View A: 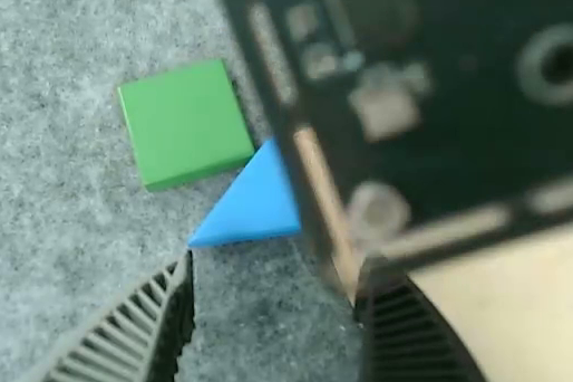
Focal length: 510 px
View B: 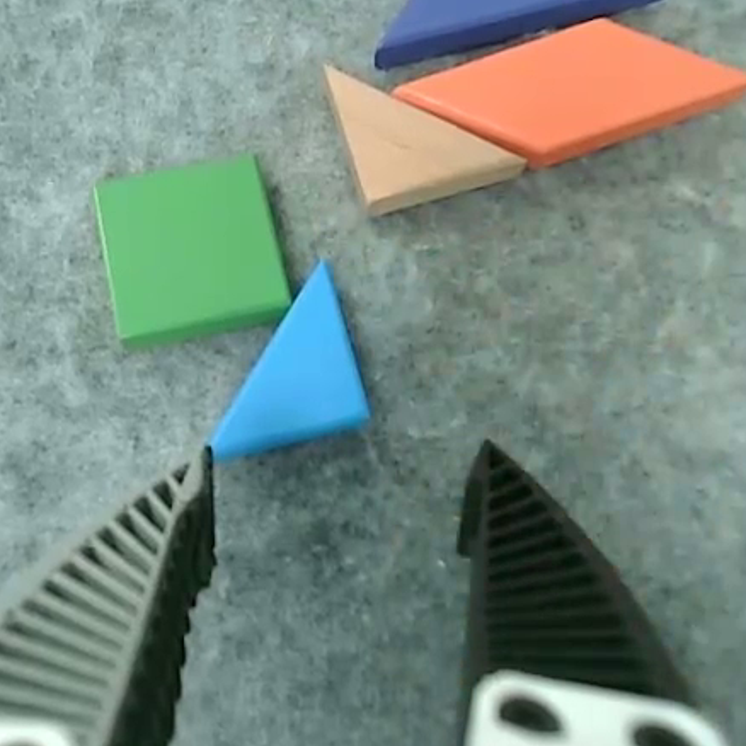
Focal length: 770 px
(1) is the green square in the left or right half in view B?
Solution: left
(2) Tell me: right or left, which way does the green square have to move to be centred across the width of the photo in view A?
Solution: right
